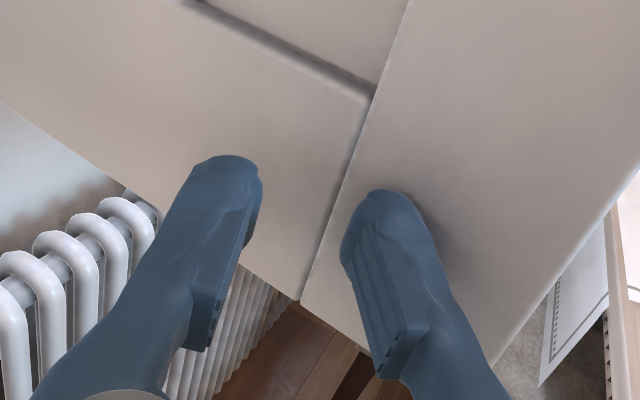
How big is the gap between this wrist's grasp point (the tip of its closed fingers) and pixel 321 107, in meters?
0.026

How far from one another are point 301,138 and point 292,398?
1.318 metres

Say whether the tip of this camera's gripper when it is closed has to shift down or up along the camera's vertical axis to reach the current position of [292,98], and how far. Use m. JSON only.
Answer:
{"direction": "up", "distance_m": 0.029}

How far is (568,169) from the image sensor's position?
0.101 metres

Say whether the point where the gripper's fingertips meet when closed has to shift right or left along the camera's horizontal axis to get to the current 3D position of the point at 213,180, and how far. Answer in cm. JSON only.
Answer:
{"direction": "left", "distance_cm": 1.8}

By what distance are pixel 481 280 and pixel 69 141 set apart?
149mm

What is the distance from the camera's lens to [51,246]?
484mm

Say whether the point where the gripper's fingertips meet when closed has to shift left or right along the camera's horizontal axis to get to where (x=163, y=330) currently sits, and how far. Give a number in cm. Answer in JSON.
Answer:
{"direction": "left", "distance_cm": 2.0}

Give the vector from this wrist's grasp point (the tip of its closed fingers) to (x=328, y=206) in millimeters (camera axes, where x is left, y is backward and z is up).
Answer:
(-6, -12, 1)

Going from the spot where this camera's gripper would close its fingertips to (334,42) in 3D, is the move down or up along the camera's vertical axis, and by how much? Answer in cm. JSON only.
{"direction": "up", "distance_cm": 4.1}

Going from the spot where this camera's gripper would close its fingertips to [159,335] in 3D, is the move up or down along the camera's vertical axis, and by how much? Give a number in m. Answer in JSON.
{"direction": "down", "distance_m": 0.017}

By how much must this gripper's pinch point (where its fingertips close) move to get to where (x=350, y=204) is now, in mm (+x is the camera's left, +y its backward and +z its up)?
(-12, -8, 2)

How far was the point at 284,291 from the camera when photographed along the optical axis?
0.511 ft

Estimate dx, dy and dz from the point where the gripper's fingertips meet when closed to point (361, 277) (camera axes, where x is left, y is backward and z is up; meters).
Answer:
(-0.013, 0.009, -0.014)

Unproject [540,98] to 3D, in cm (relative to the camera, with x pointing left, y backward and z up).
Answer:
(-4.3, -9.9, 2.0)

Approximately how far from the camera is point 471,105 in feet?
0.348

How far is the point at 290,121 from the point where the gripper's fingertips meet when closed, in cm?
2.5

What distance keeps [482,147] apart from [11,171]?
49.4 cm

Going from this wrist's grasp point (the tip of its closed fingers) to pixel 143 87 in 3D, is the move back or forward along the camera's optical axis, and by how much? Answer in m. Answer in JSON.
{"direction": "forward", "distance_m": 0.031}

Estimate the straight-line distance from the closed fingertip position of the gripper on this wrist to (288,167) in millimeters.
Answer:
19
